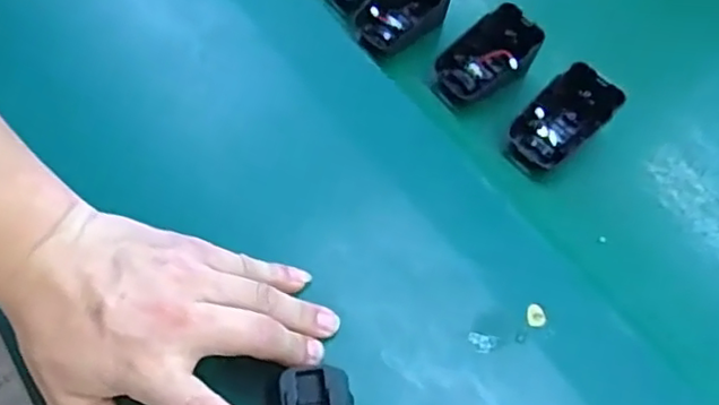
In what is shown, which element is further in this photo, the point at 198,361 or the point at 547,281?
the point at 547,281

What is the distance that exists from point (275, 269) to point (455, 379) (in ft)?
0.378

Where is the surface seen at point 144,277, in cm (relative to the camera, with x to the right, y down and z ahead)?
(-10.2, 3.6, 31.7)

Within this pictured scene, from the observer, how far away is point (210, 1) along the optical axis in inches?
20.66

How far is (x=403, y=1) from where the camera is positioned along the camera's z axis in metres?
0.512

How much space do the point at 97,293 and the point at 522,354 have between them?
22.8 cm

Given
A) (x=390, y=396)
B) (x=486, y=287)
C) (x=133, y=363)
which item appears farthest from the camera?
(x=486, y=287)

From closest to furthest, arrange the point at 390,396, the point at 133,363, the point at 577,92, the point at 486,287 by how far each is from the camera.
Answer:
the point at 133,363, the point at 390,396, the point at 486,287, the point at 577,92

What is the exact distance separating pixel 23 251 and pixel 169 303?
0.074 metres

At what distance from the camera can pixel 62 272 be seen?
1.018ft

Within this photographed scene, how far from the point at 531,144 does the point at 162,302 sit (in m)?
0.272

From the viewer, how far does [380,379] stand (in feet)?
1.215

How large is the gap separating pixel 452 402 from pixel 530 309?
0.242 feet

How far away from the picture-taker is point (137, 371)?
1.000 feet

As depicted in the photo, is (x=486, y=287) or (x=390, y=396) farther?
(x=486, y=287)

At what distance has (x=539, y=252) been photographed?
42.1 cm

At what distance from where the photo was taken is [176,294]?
0.314 metres

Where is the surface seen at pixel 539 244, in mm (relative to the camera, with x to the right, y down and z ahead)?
(109, 26, 425)

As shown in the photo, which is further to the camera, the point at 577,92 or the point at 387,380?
the point at 577,92

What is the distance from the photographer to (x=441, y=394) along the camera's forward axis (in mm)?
368

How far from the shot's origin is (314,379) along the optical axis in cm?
33.5

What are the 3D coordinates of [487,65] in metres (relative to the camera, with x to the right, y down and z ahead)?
(0.089, -0.096, 0.493)

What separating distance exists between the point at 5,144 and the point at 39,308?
77 mm
